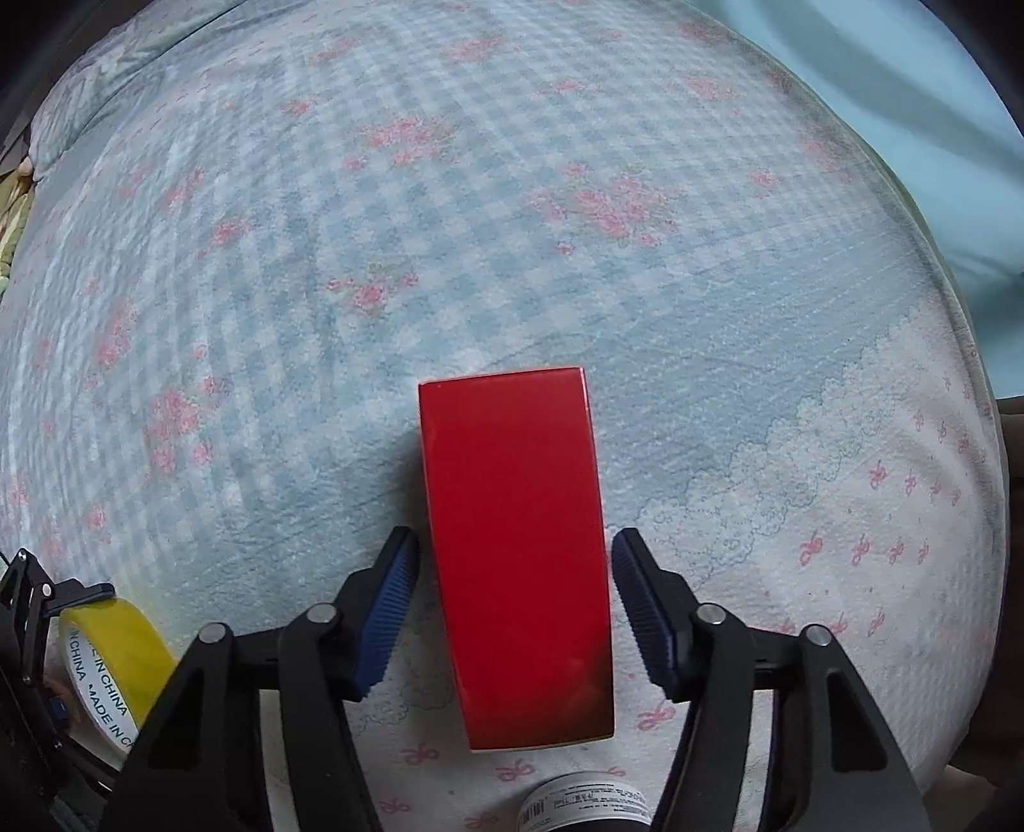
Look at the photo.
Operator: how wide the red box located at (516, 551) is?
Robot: about 4.1 cm
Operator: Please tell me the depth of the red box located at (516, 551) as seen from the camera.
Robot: about 9.0 cm
